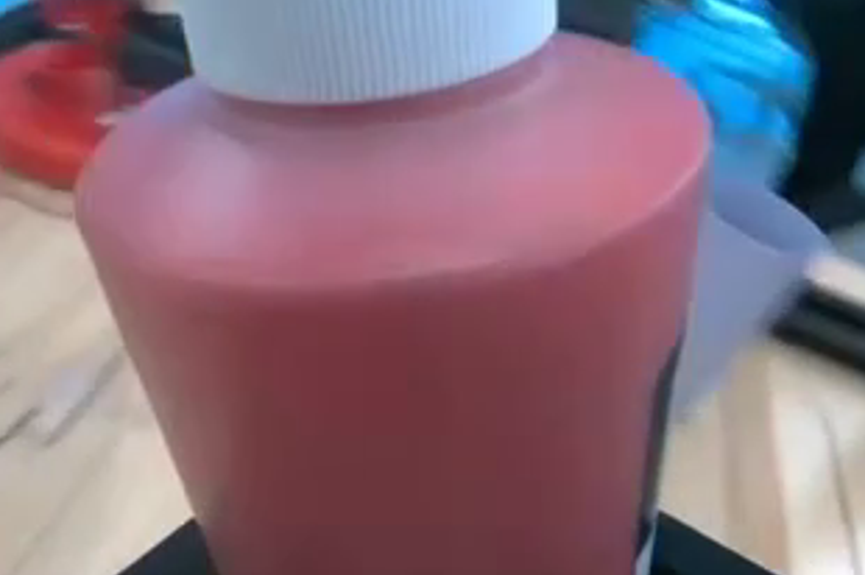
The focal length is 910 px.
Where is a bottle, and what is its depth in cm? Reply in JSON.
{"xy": [392, 333], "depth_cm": 5.6}
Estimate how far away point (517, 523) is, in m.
0.067
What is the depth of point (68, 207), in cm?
53.5
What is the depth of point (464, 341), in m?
0.057
